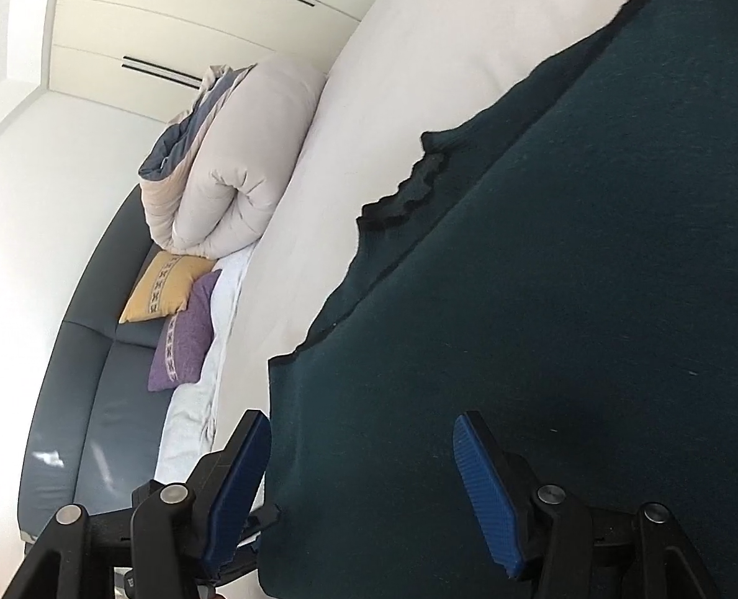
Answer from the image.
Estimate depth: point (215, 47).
around 1701mm

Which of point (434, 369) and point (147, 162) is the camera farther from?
point (147, 162)

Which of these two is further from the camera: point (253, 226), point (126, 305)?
point (126, 305)

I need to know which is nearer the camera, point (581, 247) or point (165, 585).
point (165, 585)

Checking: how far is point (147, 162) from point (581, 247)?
around 1235mm

